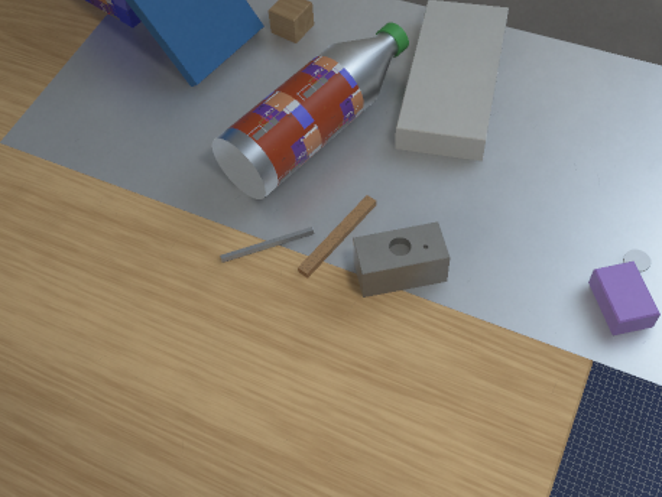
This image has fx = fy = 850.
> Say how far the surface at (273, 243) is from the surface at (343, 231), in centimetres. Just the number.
6
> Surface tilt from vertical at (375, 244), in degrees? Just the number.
90
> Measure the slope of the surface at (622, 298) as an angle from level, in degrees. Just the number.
0
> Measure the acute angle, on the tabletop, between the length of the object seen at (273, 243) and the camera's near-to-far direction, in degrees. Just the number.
75
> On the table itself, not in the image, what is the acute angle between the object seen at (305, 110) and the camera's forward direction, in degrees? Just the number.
47
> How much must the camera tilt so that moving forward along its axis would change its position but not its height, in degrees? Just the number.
57
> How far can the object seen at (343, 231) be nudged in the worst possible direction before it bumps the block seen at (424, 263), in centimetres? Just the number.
2
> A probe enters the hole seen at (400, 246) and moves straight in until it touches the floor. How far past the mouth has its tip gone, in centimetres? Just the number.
1
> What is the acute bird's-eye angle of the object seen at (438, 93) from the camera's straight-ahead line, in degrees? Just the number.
17
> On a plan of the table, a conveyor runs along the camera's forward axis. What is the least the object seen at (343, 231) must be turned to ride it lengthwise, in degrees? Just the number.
43
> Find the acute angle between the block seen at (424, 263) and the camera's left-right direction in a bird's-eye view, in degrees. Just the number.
11
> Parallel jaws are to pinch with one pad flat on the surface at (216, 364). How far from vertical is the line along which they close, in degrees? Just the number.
0
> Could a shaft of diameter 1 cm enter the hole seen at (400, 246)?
yes
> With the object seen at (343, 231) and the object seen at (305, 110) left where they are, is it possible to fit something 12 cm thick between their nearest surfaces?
no
